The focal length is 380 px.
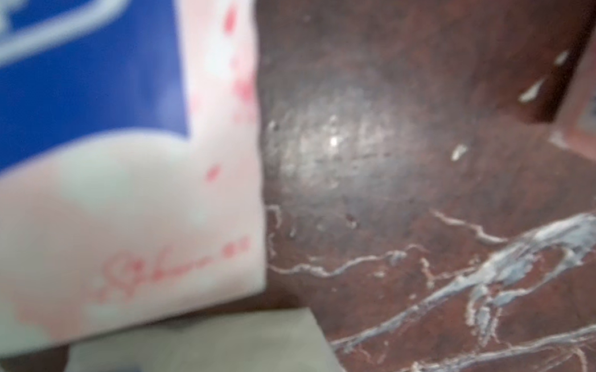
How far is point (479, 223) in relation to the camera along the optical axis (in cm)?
9.7

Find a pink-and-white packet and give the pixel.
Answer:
[162, 223]

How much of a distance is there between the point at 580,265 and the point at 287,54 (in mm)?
99

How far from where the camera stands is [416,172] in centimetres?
8.4

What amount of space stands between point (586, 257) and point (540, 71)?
0.189 ft

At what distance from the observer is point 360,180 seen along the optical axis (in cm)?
8.0

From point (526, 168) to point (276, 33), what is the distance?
62 mm

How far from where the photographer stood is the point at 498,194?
95 mm

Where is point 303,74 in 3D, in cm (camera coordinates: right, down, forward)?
(0.0, -1.7, 6.6)

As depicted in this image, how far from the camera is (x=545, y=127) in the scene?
0.295 ft

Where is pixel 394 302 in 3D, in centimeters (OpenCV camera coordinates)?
(2.2, 2.7, 10.0)

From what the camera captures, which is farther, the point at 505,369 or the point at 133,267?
the point at 505,369

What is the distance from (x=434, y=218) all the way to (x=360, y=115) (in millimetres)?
31

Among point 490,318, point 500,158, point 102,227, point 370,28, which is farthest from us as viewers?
point 490,318

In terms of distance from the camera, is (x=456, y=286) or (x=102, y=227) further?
(x=456, y=286)

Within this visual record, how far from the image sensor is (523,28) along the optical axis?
77 mm

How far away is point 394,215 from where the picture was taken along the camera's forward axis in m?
0.087

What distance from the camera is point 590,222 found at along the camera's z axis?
11.0 cm
